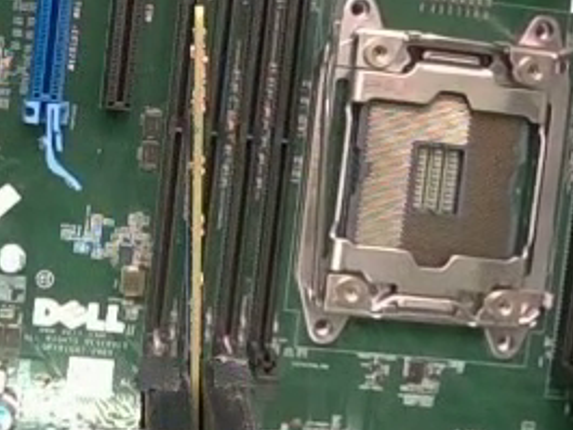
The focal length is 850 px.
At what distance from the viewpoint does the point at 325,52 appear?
0.248 m

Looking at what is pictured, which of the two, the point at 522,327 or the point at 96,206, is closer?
the point at 96,206

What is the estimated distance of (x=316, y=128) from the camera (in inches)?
9.86

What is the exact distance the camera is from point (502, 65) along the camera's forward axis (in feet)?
0.851

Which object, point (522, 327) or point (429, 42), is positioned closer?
point (429, 42)

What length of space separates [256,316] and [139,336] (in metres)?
0.034

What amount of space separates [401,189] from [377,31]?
47 millimetres

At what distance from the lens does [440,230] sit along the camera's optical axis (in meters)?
0.262

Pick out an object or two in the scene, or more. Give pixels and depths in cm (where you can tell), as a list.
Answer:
- ram (200, 184)
- empty silver processor socket (448, 169): 26.0 cm

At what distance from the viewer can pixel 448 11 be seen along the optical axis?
25.6 cm

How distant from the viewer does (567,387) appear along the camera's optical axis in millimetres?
275

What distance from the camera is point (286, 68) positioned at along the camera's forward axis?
0.246 m

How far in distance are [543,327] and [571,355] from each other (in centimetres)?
1.1

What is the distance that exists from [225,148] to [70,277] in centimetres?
5.9

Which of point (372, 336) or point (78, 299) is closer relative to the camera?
point (78, 299)

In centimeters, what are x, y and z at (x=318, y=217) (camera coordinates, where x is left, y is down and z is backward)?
(-0.9, 0.0, -25.4)

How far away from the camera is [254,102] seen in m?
0.245

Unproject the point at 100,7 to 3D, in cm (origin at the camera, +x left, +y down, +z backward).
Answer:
(5.2, -5.9, -23.4)
